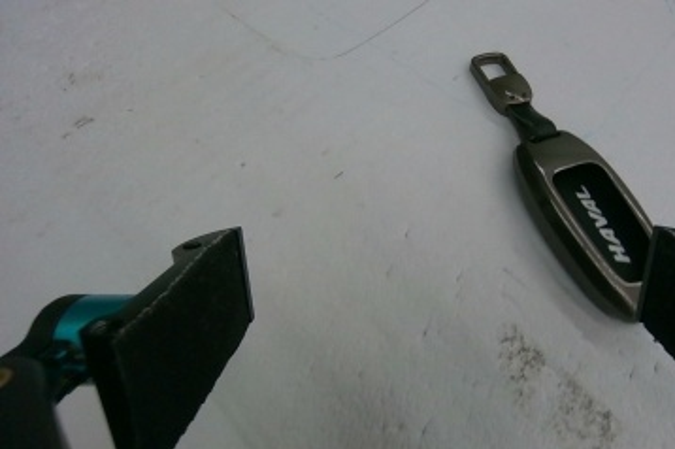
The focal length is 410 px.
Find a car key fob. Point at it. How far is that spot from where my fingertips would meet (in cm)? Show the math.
Where the fingertips would meet: pixel (431, 257), depth ≈ 11.2 cm
Car key fob: pixel (589, 217), depth ≈ 16.5 cm
Ahead = object depth - fingertip depth = 16.5 - 11.2 = 5.3 cm
Right of the fingertips ≈ 6.8 cm
Down from the fingertips ≈ -1.2 cm
Total distance = √(ahead² + right² + down²) = √(5.3² + 6.8² + (-1.2)²) = 8.7 cm
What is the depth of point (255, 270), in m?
0.163
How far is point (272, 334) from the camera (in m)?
0.152
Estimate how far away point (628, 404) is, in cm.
14.5
